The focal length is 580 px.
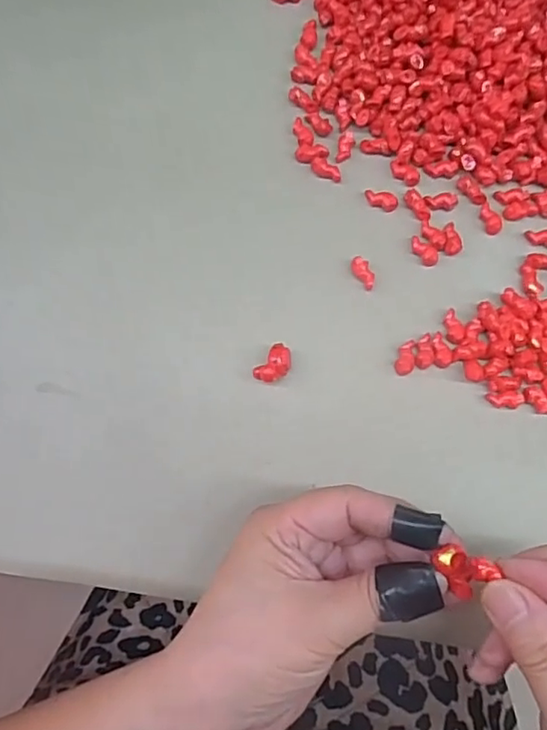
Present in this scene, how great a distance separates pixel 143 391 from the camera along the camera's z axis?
293 mm

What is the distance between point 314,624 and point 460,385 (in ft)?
0.48

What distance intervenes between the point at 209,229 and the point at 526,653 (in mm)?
246

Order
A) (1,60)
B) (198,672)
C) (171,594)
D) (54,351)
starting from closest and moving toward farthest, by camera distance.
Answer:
(198,672) < (171,594) < (54,351) < (1,60)

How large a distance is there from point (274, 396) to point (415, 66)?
0.651 feet

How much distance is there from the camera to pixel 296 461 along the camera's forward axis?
28.5cm

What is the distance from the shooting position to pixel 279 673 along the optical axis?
0.20 meters

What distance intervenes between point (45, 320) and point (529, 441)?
25.6cm

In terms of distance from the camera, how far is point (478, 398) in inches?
11.63

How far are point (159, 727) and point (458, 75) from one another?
0.34m

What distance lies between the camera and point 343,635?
0.21 m

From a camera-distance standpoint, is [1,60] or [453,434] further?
[1,60]

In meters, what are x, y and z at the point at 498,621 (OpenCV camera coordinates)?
(0.080, 0.091, 0.204)

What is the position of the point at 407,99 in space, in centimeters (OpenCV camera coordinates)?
(7.5, -14.7, 32.0)

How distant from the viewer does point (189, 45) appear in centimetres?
34.9

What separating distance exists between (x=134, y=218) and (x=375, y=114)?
147 mm

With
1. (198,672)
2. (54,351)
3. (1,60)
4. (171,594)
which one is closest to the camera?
(198,672)

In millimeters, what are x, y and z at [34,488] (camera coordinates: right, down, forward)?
(-113, 58, 271)

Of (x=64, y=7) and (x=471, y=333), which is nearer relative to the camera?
(x=471, y=333)

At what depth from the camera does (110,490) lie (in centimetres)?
27.8

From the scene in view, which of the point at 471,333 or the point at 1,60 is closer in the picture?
the point at 471,333

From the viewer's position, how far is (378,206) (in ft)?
1.04

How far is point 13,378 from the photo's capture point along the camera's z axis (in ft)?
0.95
